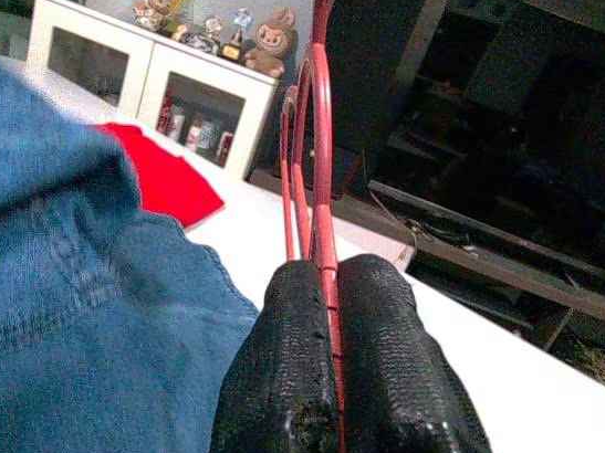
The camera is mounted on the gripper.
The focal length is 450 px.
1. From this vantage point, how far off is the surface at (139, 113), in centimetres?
132.5cm.
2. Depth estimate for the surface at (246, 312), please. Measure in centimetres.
34.0cm.
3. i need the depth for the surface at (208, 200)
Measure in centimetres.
62.8cm.
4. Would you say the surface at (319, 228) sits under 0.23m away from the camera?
Yep.
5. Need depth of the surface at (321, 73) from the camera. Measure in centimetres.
11.6cm.
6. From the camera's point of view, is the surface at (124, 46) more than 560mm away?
Yep.
